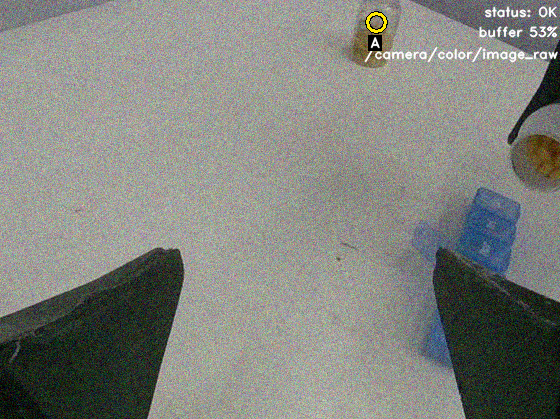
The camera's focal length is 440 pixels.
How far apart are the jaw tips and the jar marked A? About 44.0 centimetres.
